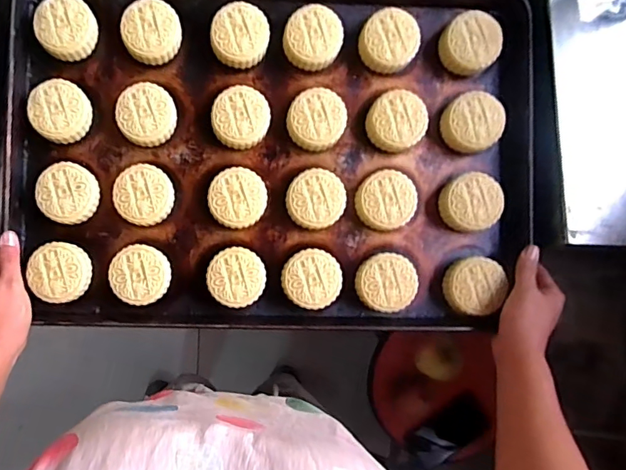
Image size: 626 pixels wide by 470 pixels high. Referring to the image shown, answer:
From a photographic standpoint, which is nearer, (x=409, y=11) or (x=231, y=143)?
(x=231, y=143)

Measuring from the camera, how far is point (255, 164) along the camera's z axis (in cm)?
57.0

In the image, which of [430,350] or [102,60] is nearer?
[102,60]

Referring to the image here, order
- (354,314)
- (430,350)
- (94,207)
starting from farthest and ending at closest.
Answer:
1. (430,350)
2. (354,314)
3. (94,207)

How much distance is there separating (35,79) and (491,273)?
574mm

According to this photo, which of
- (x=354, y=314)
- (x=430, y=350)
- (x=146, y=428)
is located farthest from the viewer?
(x=430, y=350)

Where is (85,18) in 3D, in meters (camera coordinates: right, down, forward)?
(-0.257, -0.243, 0.522)

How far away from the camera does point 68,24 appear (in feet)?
1.69

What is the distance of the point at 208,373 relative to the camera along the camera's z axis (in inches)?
52.80

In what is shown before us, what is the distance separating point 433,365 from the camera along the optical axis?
918 mm

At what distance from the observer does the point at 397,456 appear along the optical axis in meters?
1.00

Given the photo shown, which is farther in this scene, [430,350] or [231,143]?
[430,350]

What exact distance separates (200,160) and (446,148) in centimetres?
29.5

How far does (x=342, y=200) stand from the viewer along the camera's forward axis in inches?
21.93

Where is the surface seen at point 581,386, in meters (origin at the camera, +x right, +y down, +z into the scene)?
(0.587, 0.339, 1.147)

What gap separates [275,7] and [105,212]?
0.31 m

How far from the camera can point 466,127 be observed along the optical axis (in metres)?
0.59

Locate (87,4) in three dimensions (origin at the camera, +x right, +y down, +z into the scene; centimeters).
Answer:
(-26.1, -26.5, 53.6)

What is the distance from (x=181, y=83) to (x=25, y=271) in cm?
28.2

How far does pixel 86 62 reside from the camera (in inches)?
21.62

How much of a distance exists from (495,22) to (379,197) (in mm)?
247

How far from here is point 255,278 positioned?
532 mm

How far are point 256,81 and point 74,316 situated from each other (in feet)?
1.14
